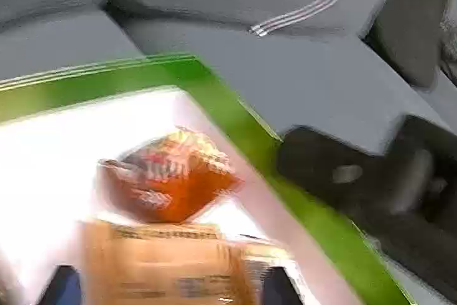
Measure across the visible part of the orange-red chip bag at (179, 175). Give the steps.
Actual size: about 8.2 cm
Endpoints: (116, 203), (225, 156)
Size in pixels = sqrt((225 - 116)^2 + (203 - 156)^2) = 119 px
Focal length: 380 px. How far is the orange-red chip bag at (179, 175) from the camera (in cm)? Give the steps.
Distance from the camera = focal length * actual size / size in pixels = 380 * 8.2 / 119 = 26.2 cm
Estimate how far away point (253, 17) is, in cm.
54.1
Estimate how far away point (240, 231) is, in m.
0.291
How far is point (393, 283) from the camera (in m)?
0.219
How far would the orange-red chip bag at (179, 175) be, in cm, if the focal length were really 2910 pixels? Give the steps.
Distance from the camera = focal length * actual size / size in pixels = 2910 * 8.2 / 119 = 200.5 cm
